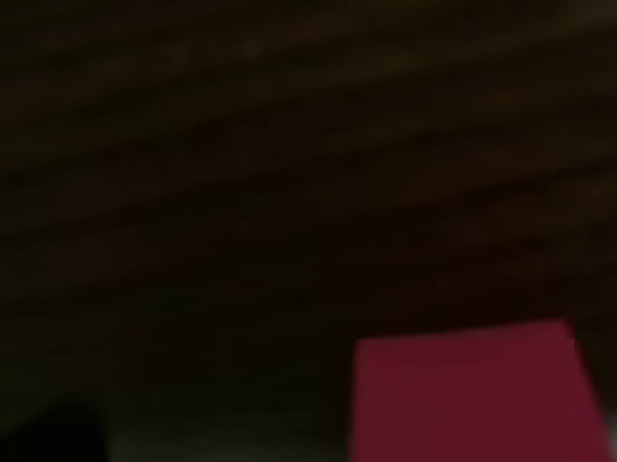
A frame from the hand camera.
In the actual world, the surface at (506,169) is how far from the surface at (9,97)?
5.6 centimetres

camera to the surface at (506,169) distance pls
9.9 centimetres

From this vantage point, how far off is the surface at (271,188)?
10.2 centimetres

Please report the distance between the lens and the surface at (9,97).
10.1 centimetres

